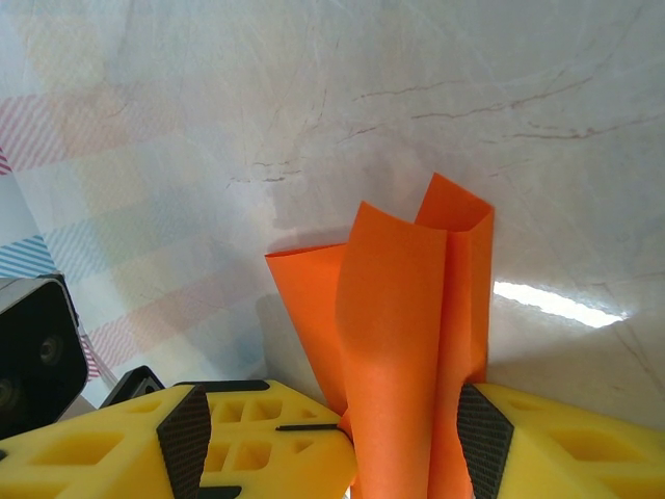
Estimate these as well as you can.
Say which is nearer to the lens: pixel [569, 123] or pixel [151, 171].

Pixel [569, 123] sits closer.

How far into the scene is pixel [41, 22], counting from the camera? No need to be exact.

20 cm, roughly.

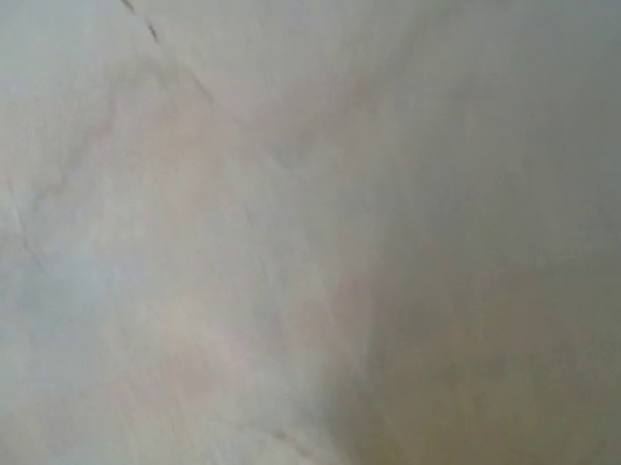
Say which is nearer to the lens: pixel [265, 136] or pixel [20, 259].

Pixel [265, 136] sits closer.

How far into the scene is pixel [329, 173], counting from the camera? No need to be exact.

9 cm, roughly.

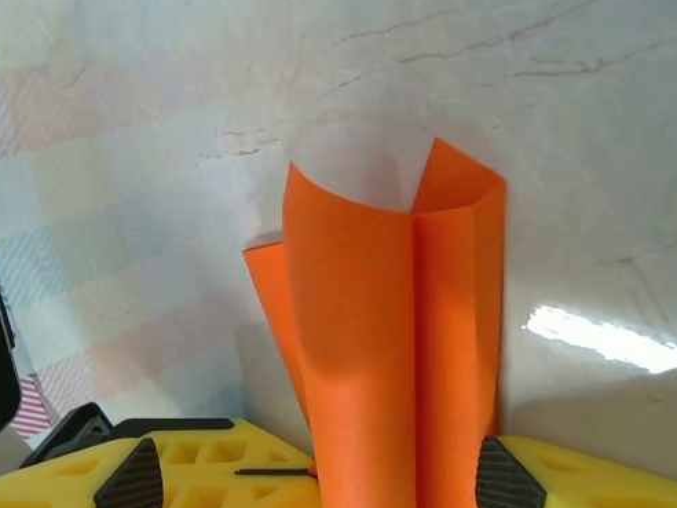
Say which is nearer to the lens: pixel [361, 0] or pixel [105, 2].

Pixel [361, 0] sits closer.

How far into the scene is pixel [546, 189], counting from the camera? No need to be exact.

7 cm, roughly.

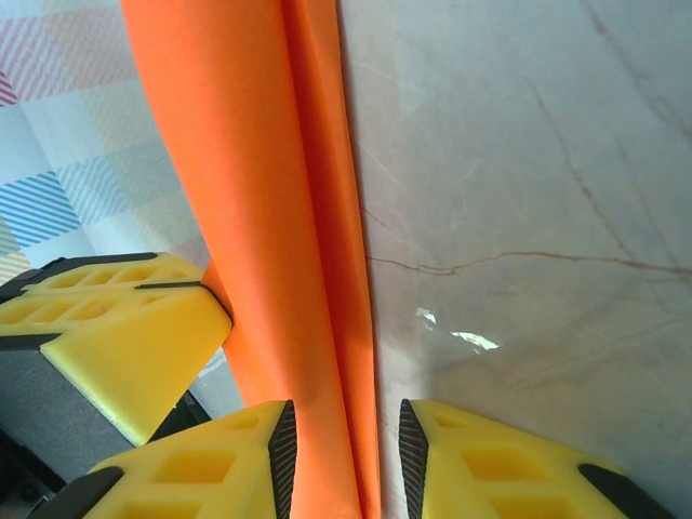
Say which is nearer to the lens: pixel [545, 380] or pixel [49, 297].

Pixel [545, 380] sits closer.

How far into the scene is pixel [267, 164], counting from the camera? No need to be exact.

7 cm, roughly.

